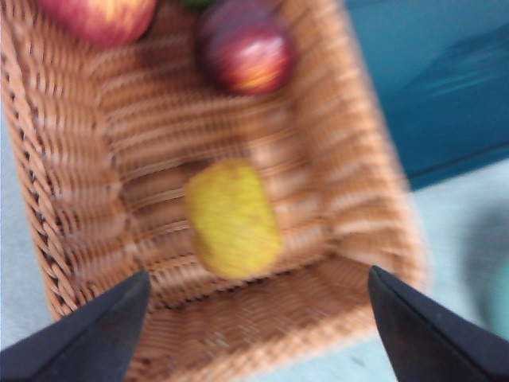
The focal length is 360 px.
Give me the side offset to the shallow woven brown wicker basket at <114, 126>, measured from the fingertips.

From here, 10.1 cm left.

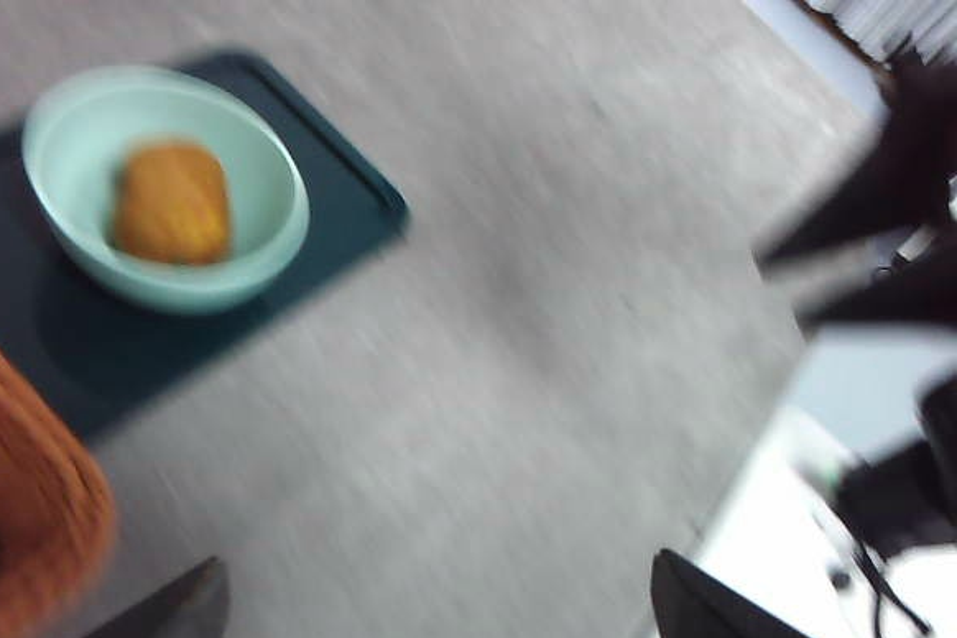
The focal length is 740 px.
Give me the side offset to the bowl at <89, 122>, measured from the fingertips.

From here, 17.5 cm left.

